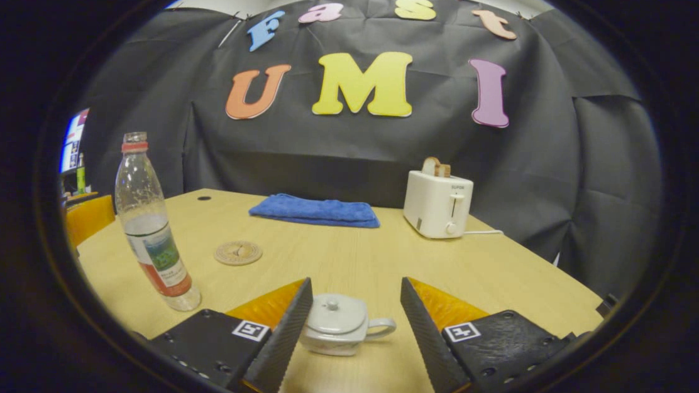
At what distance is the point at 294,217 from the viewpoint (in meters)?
0.53

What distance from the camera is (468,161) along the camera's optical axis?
1.972 ft

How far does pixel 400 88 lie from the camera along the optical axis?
59.8 centimetres

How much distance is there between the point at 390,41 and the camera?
0.57 metres

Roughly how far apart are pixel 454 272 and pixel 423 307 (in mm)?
254

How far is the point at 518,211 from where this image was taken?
54.8cm

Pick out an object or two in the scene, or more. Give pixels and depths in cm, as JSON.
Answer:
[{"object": "teapot", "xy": [341, 324], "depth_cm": 11.6}]

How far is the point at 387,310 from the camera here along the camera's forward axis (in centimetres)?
21.0

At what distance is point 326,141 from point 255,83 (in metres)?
0.48

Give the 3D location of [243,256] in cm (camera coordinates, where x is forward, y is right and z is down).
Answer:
(29.8, -18.2, 11.7)

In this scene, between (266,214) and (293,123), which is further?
(293,123)

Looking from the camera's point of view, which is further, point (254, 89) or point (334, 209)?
point (254, 89)

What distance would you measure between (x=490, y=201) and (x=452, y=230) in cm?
32.1

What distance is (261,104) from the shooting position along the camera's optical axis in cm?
69.0

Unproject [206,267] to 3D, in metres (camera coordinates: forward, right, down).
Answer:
(0.244, -0.230, 0.129)

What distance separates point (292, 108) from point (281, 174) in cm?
28.8

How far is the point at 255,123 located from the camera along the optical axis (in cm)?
69.7

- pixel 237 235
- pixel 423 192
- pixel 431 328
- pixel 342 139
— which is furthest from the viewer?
pixel 342 139
